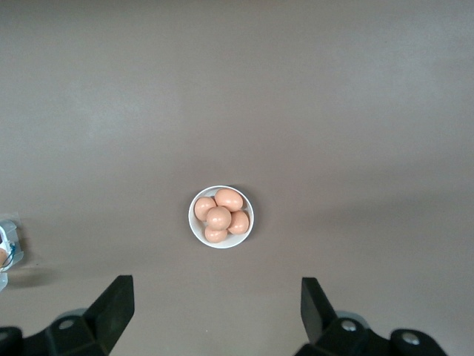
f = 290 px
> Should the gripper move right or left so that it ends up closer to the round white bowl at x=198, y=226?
Left
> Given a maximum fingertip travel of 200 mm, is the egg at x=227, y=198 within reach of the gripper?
No
